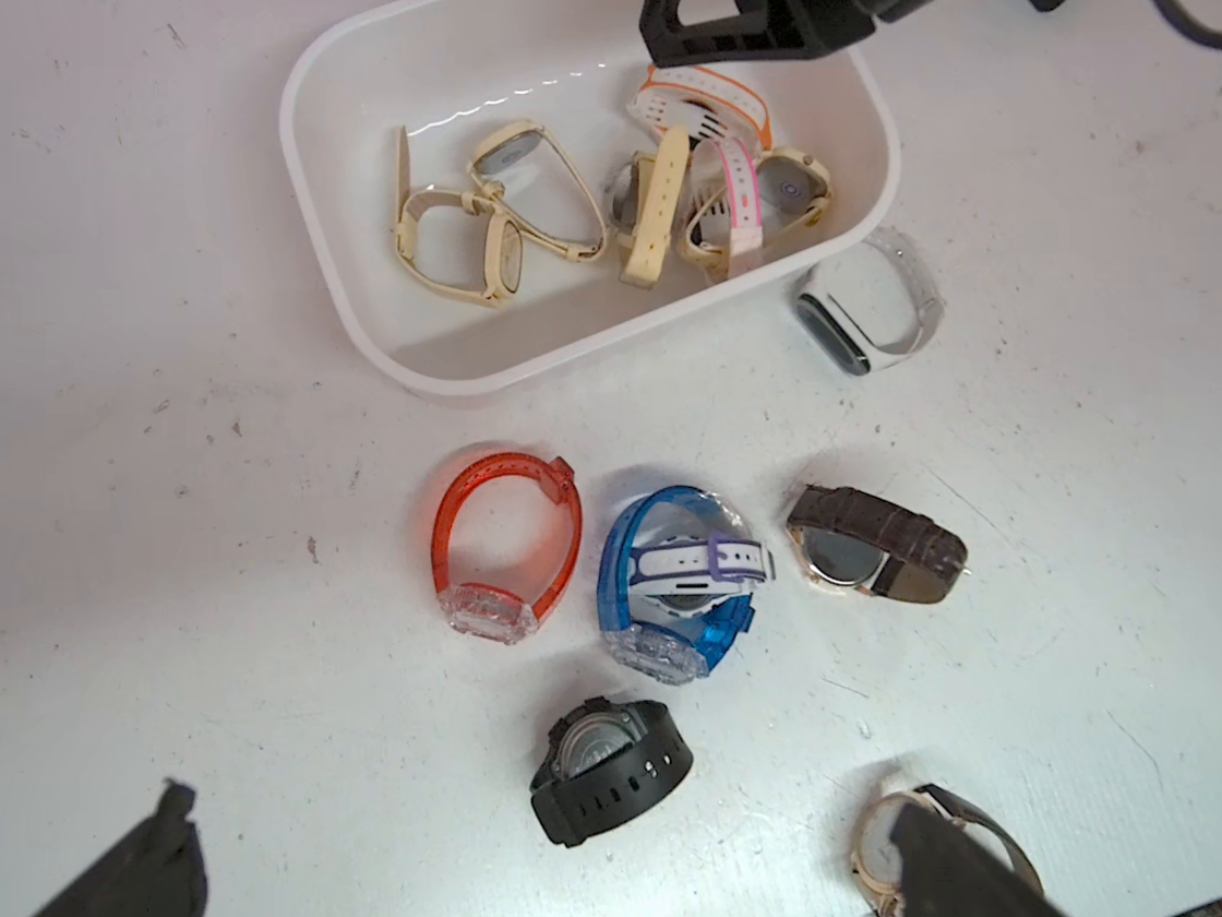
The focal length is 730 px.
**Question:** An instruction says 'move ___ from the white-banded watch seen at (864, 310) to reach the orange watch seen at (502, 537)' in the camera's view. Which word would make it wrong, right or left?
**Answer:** right

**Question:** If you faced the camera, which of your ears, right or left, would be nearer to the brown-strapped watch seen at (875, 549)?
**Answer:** left

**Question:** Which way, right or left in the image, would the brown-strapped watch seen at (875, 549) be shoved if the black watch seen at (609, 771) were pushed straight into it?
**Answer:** right

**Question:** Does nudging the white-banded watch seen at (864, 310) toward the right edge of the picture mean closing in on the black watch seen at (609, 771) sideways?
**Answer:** no

